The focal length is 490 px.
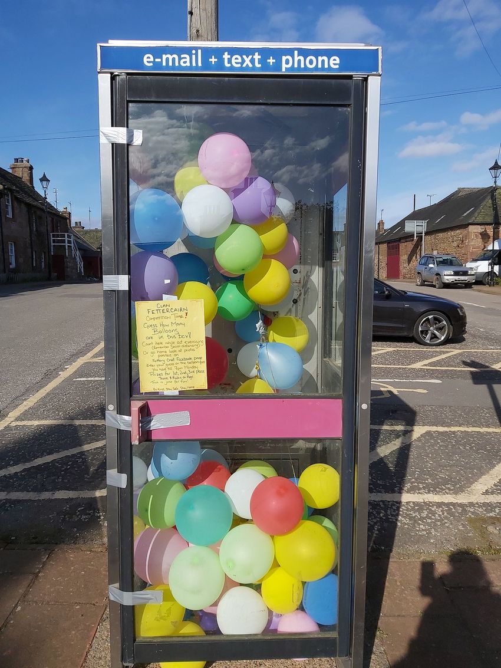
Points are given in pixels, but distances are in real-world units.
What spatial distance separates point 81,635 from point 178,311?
1.76m

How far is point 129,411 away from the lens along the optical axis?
2133 mm

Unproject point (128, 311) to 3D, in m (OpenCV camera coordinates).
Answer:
(-0.52, -0.10, 2.07)

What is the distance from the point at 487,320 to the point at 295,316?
40.4 ft

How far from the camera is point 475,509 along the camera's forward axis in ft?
12.5

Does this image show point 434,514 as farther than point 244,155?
Yes

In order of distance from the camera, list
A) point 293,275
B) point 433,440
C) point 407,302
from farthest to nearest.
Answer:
point 407,302 → point 433,440 → point 293,275

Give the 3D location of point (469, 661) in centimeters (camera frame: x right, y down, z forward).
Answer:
(106, 158, 237)

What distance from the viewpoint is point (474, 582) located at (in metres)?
2.94

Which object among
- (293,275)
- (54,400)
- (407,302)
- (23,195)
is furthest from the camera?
(23,195)

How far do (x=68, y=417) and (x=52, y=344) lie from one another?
4583 millimetres

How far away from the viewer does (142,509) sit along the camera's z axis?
2.28 m

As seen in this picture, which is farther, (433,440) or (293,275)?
(433,440)

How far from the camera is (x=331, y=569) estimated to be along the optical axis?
7.37 ft

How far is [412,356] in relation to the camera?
938 centimetres

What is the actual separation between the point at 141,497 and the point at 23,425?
3742 mm

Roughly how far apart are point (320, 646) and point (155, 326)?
161 cm

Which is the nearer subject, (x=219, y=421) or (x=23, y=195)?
(x=219, y=421)

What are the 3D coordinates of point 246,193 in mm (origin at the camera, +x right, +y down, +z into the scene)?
(-21, -661, 2303)

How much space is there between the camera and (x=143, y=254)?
85.7 inches

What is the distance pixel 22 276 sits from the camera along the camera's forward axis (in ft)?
108

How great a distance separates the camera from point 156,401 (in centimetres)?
212

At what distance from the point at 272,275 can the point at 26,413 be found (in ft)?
15.0
